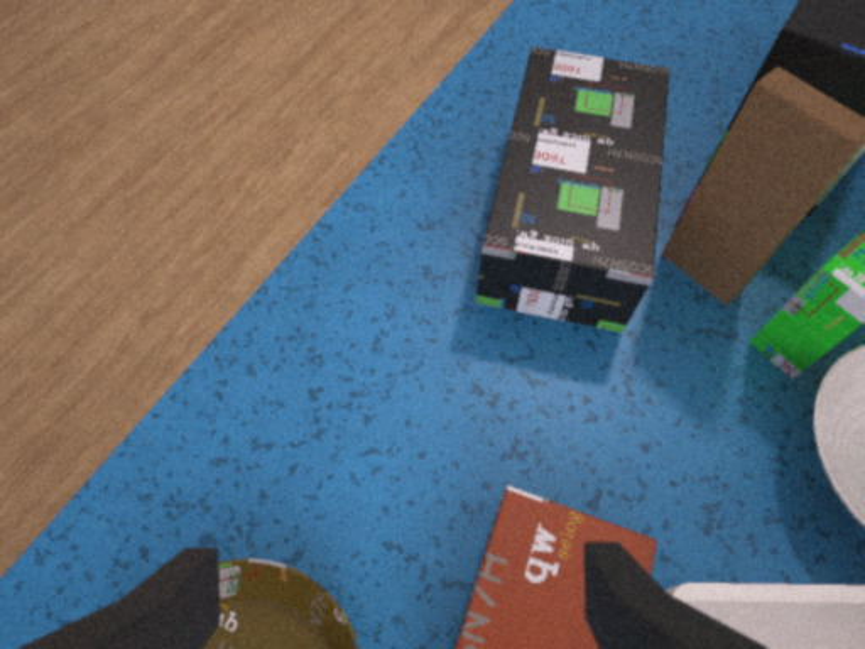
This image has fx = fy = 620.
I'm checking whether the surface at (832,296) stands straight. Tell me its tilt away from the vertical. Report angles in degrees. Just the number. 0
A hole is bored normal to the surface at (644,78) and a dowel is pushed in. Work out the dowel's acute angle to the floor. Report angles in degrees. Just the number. 90
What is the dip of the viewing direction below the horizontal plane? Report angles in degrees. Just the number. 61
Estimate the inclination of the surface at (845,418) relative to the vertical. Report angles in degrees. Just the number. 51
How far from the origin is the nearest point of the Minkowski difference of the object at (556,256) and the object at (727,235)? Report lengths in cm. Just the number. 1.7
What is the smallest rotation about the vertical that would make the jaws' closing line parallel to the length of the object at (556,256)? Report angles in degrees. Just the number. 76
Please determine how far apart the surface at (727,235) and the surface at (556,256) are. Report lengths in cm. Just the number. 9.2
